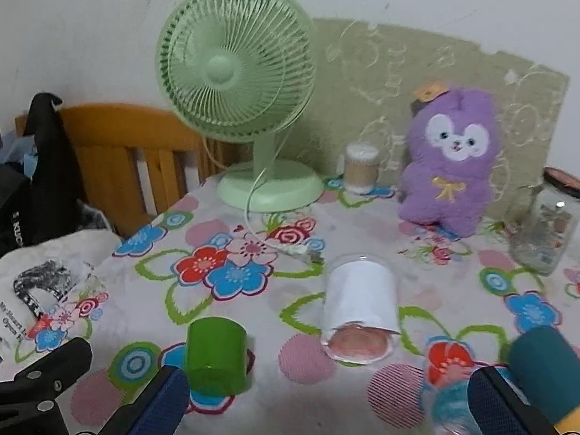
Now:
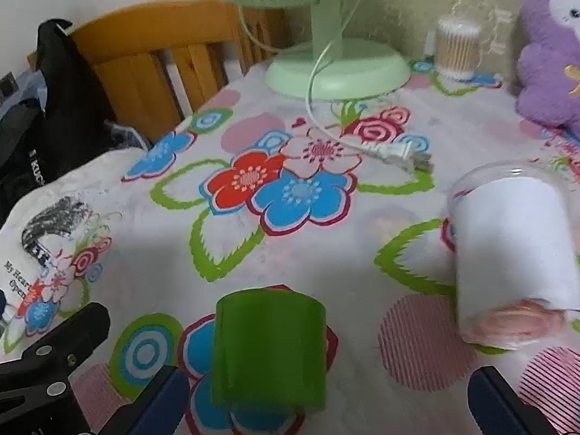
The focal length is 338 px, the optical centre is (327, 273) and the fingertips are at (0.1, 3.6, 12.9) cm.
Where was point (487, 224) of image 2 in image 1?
[336, 288]
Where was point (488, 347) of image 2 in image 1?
[347, 362]
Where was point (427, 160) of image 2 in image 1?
[319, 255]
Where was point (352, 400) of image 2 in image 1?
[262, 389]
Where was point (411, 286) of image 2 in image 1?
[301, 329]
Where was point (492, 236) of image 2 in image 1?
[337, 295]
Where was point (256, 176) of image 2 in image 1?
[209, 263]
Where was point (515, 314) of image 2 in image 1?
[350, 334]
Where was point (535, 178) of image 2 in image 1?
[372, 261]
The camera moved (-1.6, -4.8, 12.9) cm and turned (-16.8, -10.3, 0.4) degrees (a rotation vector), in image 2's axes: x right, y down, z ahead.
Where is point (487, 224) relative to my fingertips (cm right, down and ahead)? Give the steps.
Match in image 1: (336, 288)
Lens distortion: too large to triangulate
Depth by eye: about 14.3 cm
Right of the camera: about 7.4 cm
Down from the camera: about -2.3 cm
Offset = (right, down, depth) - fingertips = (7.4, -2.3, 14.3) - (0.1, 3.6, 12.9) = (7.3, -5.9, 1.4) cm
Between the fingers? no
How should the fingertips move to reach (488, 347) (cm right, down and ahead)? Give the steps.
Match in image 1: (347, 362)
Lens distortion: large, but it has little effect on this depth
With the camera's turn undone = (347, 362) rotated by (16.8, 10.3, -0.4) degrees = (408, 261)
Parallax in y = 261 - 347 = -86 px
Pixels from centre = 261 - 273 = -12 px
Depth = (focal length * move down - pixels from centre * move ahead) / parallax = (338 * (-4.8) - (-12) * 12.9) / (-86) = (-1622.4 - (-154.8)) / (-86) = -1467.6 / (-86) = 17.1 cm
Right of the camera: about 9.1 cm
Down from the camera: about 4.1 cm
Offset = (right, down, depth) - fingertips = (9.1, 4.1, 17.1) - (0.1, 3.6, 12.9) = (9.0, 0.5, 4.2) cm
Between the fingers? no
